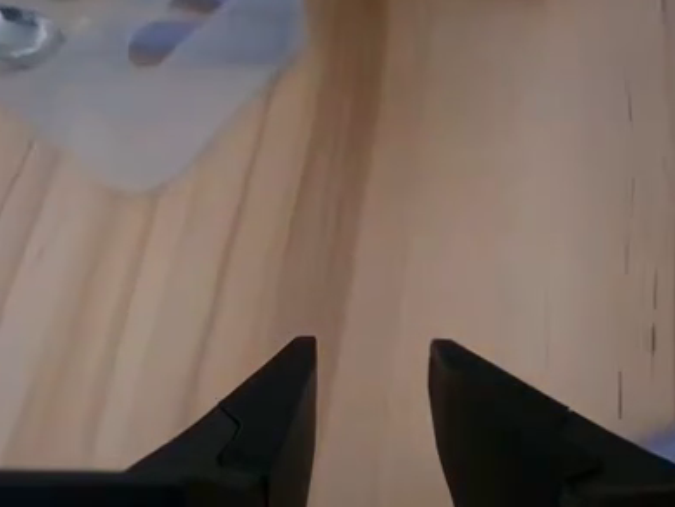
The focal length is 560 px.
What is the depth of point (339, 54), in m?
0.245
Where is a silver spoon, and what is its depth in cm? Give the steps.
Position in the image: (0, 33)
Opposite edges: (5, 6), (5, 70)
Size in the image = 70 - 6 = 64 px
Physical size ≈ 3.1 cm
Distance from the camera = focal length × physical size / size in the image = 560 × 3.1 / 64 = 27.1 cm
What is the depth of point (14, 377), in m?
0.213
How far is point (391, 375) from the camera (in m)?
0.187
